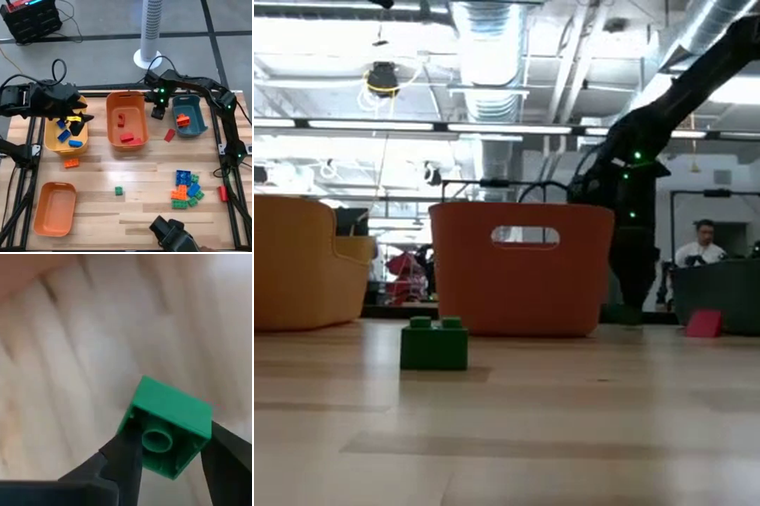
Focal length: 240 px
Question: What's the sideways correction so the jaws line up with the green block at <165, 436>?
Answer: left by 2 millimetres

